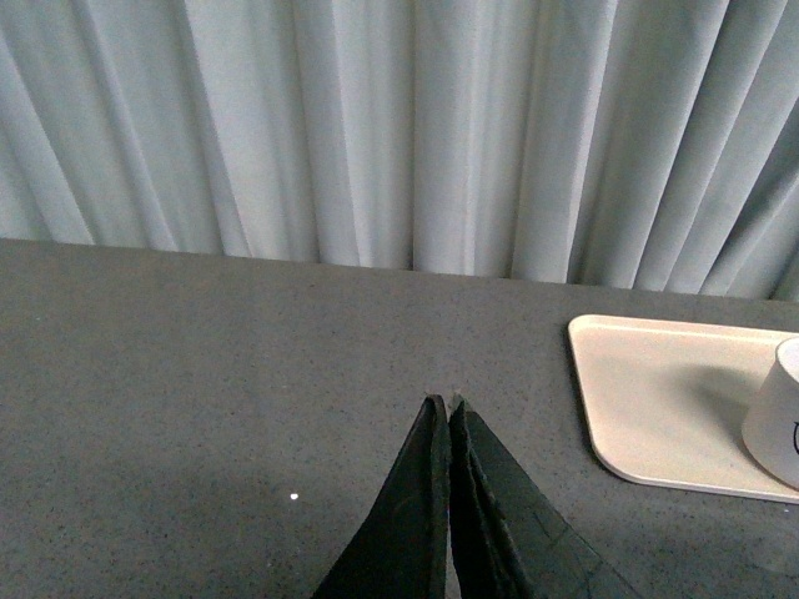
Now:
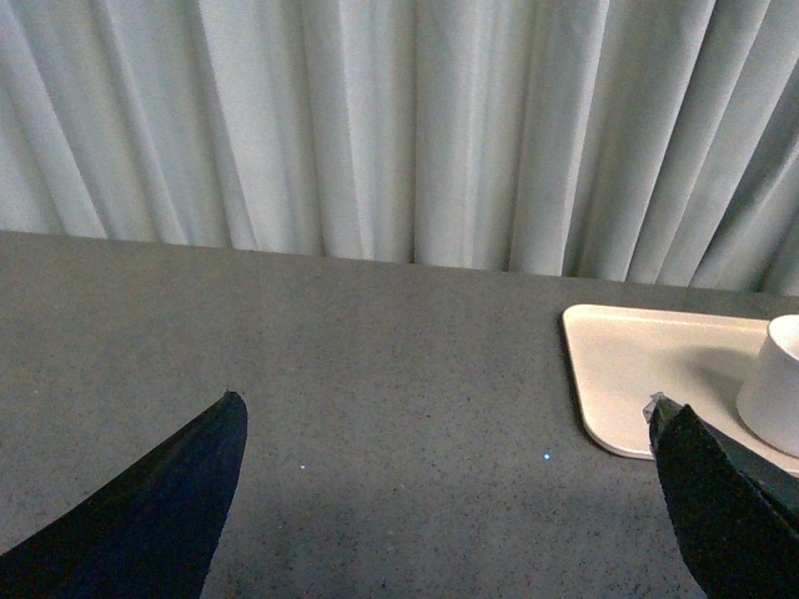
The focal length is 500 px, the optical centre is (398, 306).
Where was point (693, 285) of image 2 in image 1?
[703, 292]
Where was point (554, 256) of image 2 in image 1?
[559, 262]
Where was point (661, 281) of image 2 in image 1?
[669, 288]
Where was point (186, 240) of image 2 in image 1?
[176, 246]
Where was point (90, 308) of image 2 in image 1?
[74, 320]
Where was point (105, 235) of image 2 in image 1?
[93, 241]
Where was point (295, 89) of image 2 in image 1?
[287, 89]
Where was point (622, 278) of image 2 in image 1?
[629, 285]
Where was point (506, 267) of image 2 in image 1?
[508, 274]
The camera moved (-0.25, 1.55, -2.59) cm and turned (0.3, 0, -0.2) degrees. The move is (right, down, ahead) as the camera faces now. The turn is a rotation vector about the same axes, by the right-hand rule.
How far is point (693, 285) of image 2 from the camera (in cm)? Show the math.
In image 1: (703, 292)
Lens distortion: small
With the camera's turn undone = (703, 292) rotated by (-0.3, 0, 0.2) degrees = (703, 296)
Parallax in y = 296 − 285 = 11 px
Pixels from centre = 296 − 306 = -10 px
Depth = (focal length × move down − pixels from centre × move ahead) ÷ parallax = (500 × 1.55 − (-10) × (-2.59)) ÷ 11 = (775 − 25.9) ÷ 11 = 749.1 ÷ 11 = 68.1 cm
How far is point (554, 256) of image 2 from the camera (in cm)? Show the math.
In image 1: (559, 262)
Lens distortion: small
With the camera's turn undone = (559, 262) rotated by (-0.3, 0, 0.2) degrees = (559, 265)
Parallax in y = 265 − 256 = 9 px, too small to triangulate
Estimated depth ≈ 66.9 cm
